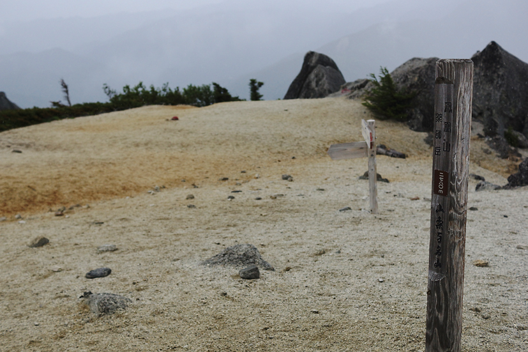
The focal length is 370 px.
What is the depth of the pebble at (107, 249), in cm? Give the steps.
Endpoints: (97, 250), (117, 247)
Actual size: about 29.1 cm
Size in the image = sqrt((117 - 97)^2 + (250 - 247)^2) = 20 px
Distance = focal length * actual size / size in the image = 370 * 29.1 / 20 = 538.4 cm
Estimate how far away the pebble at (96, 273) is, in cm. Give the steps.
Endpoints: (85, 274), (111, 271)
Actual size: about 29.6 cm
Size in the image = sqrt((111 - 85)^2 + (274 - 271)^2) = 26 px
Distance = focal length * actual size / size in the image = 370 * 29.6 / 26 = 421.2 cm
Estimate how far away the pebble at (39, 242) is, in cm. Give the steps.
Endpoints: (28, 245), (49, 241)
Actual size: about 31.3 cm
Size in the image = sqrt((49 - 28)^2 + (245 - 241)^2) = 21 px
Distance = focal length * actual size / size in the image = 370 * 31.3 / 21 = 551.5 cm
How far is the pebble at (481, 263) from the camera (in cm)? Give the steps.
Endpoints: (473, 262), (488, 264)
Actual size: about 17.0 cm
Size in the image = sqrt((488 - 473)^2 + (264 - 262)^2) = 15 px
Distance = focal length * actual size / size in the image = 370 * 17.0 / 15 = 419.3 cm
